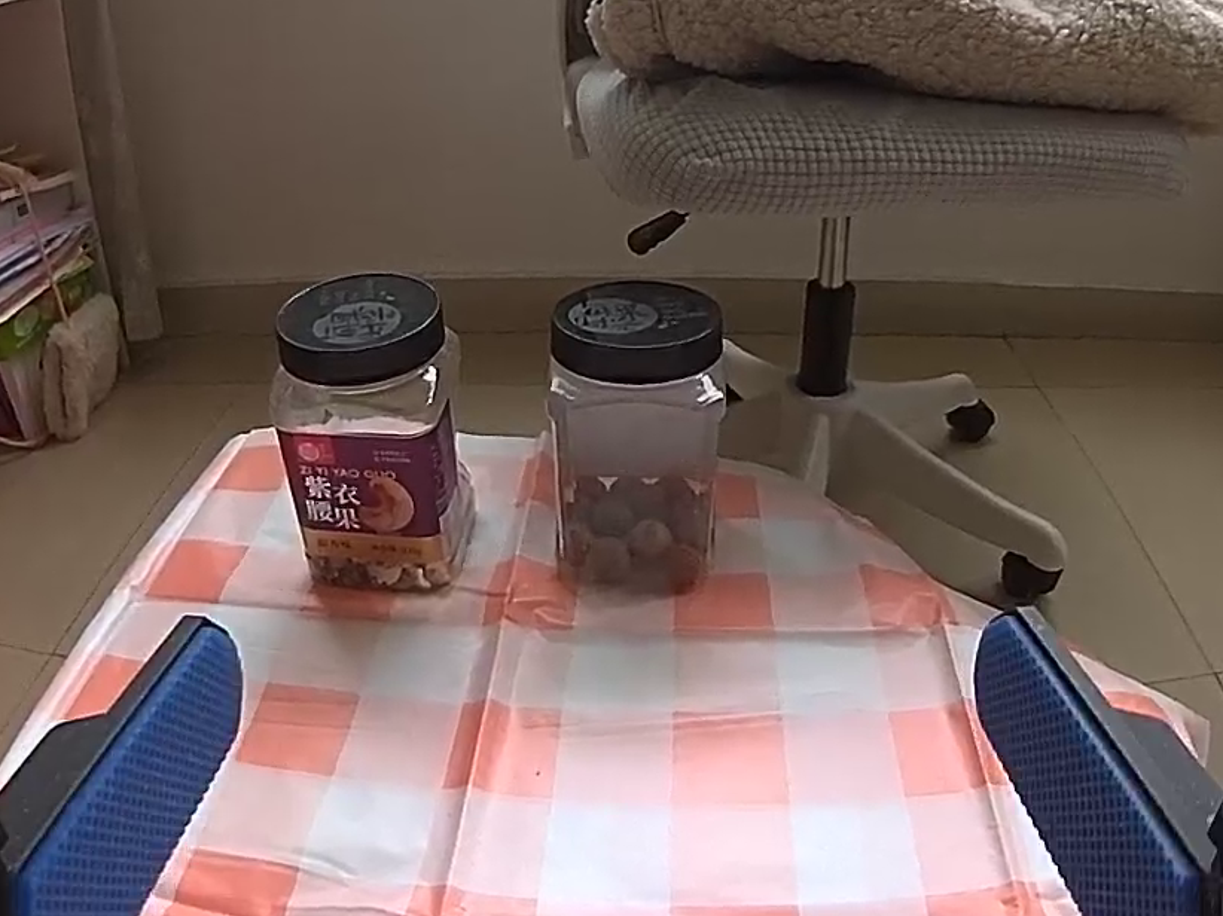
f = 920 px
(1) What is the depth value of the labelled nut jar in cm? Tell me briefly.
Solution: Looks like 47.7 centimetres.
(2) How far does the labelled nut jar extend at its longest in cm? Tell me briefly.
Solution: 18.8 centimetres end to end.
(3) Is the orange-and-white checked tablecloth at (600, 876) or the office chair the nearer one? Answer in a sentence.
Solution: The orange-and-white checked tablecloth is in front.
